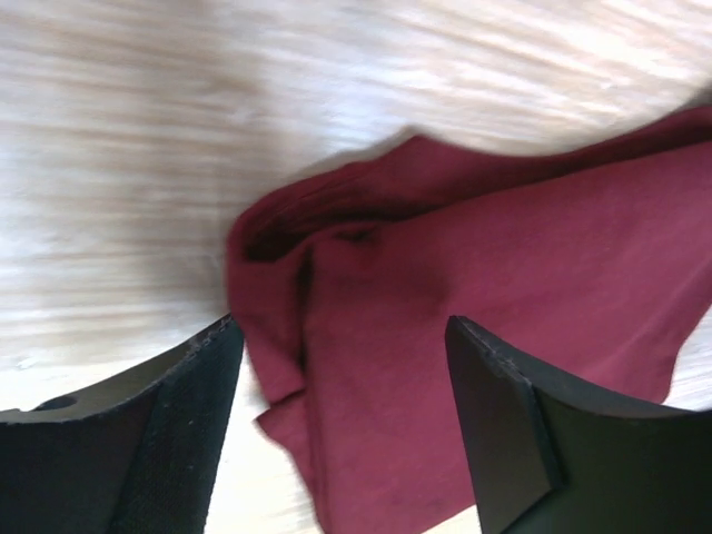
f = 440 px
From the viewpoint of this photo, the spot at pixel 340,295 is 5.7 inches away.
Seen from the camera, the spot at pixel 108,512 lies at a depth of 2.7 inches.
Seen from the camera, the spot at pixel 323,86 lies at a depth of 4.7 inches.
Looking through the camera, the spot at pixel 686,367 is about 13.9 inches away.
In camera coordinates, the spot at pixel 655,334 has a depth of 9.5 inches.
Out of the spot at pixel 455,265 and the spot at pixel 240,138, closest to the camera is the spot at pixel 240,138.
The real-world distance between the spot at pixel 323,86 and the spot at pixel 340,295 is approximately 2.5 inches.
